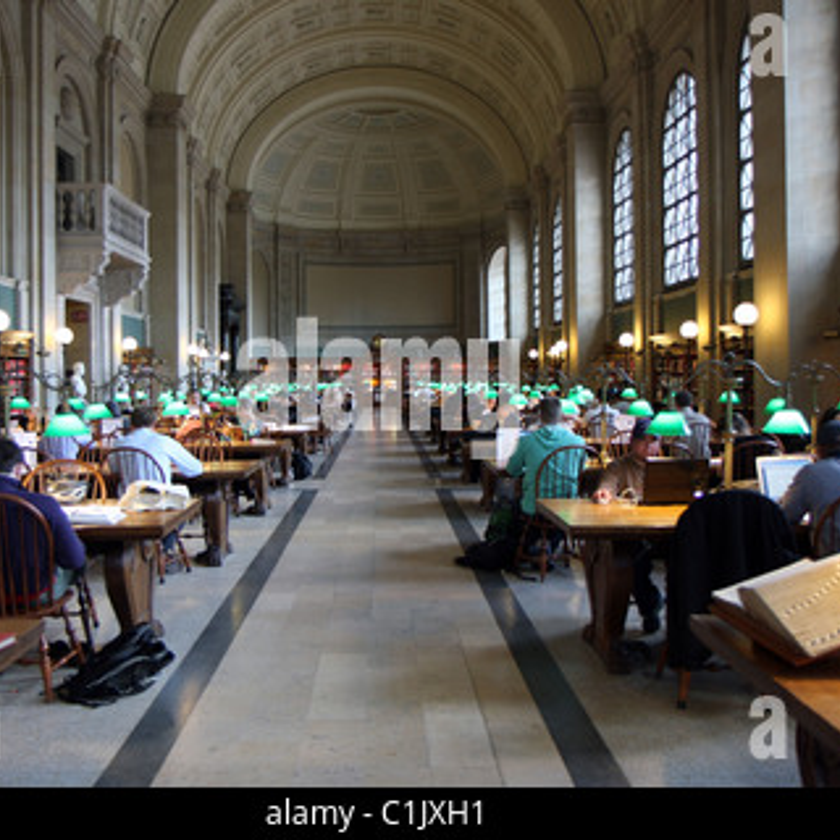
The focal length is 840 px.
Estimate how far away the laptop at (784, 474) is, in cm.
486.3
